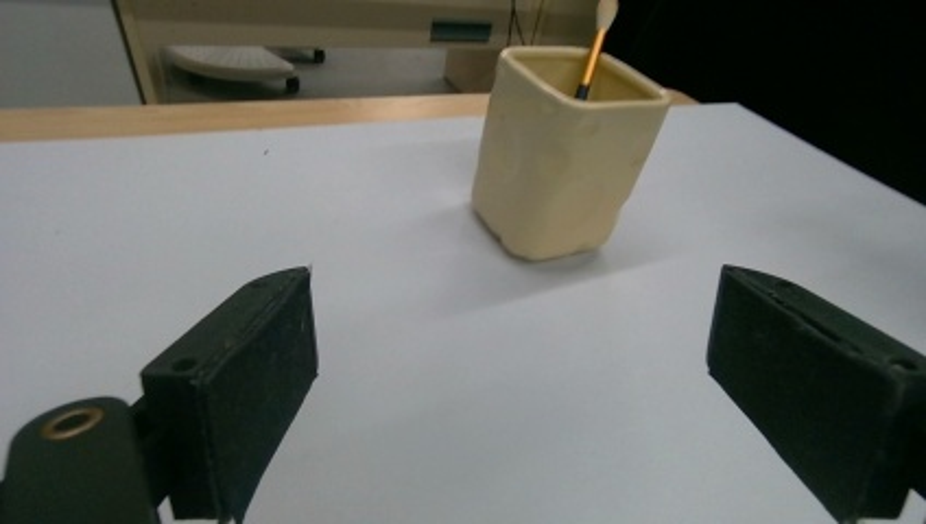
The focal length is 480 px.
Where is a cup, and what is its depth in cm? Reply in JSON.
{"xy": [564, 147], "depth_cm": 24.3}
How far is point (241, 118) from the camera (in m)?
0.417
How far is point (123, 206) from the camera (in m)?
0.284
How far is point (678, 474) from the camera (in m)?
0.209
